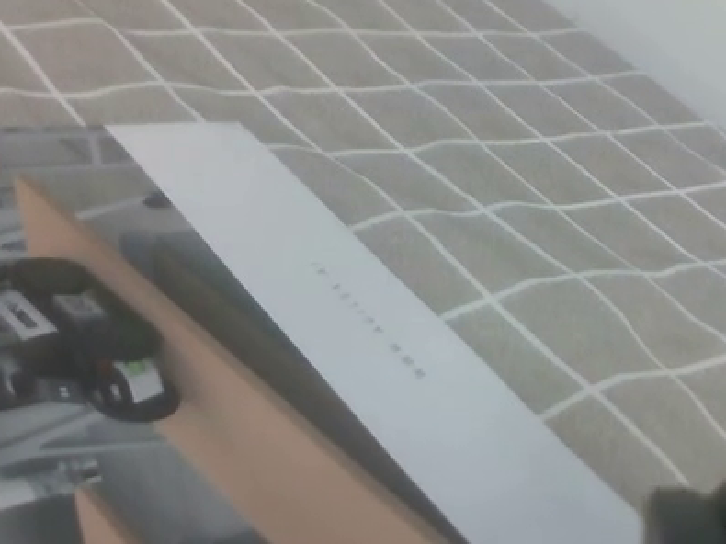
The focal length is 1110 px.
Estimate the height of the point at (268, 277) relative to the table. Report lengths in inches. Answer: 0.0 in
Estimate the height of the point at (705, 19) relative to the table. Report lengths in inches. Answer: 1.3 in
